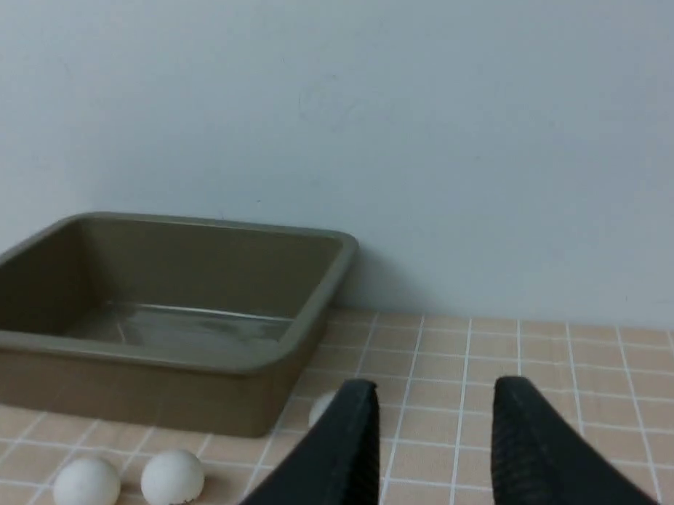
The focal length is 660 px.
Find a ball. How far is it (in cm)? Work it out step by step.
Location: (173, 471)
Endpoints: (142, 477), (203, 477)
Span in the image = 203 - 142 = 61 px
True span ≈ 3.9 cm
Distance = focal length × true span / span in the image = 660 × 3.9 / 61 = 42.2 cm
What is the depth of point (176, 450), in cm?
44.9
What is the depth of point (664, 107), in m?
0.560
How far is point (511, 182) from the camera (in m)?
0.607
